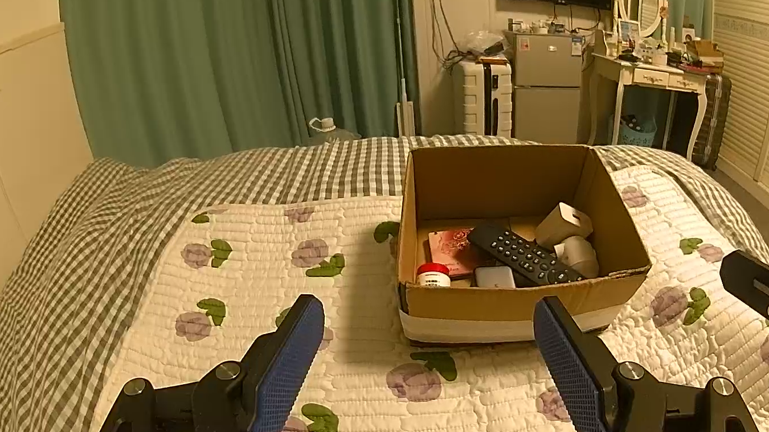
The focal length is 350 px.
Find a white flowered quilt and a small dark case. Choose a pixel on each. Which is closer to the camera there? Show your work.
White flowered quilt: at (355, 389), depth ≈ 27.3 cm
Small dark case: at (494, 276), depth ≈ 33.4 cm
Compare the depths: 27.3 < 33.4
Closer: white flowered quilt
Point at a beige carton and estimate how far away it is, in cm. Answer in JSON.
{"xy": [563, 223], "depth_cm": 35.7}
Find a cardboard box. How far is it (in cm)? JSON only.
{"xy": [622, 212], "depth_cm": 30.1}
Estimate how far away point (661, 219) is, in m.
0.40
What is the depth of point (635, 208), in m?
0.43
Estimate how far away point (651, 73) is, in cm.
158.3
